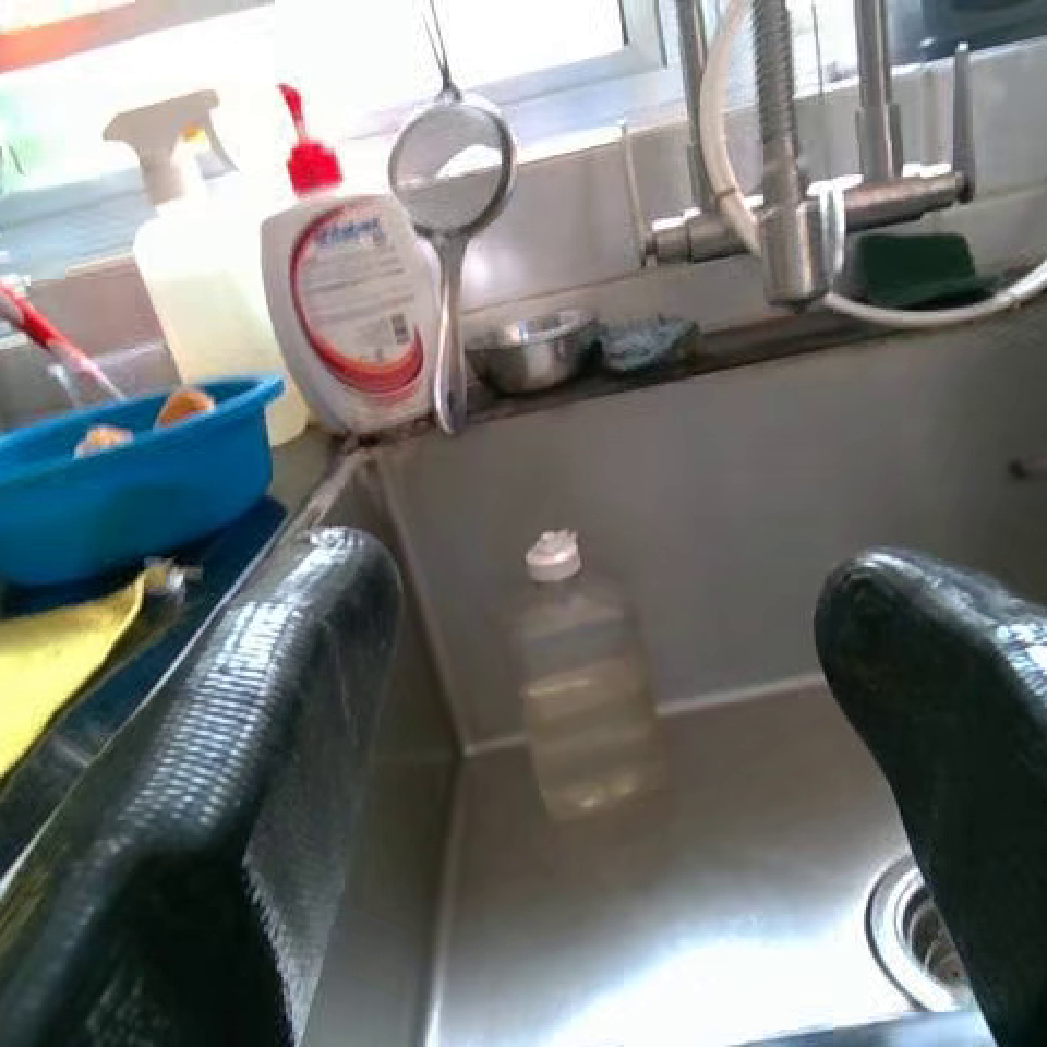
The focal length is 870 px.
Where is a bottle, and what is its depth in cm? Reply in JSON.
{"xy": [585, 692], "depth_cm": 49.2}
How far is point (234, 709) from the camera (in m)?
0.062
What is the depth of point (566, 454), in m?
0.515
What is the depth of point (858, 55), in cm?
46.6
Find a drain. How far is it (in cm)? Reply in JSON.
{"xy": [910, 939], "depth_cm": 39.4}
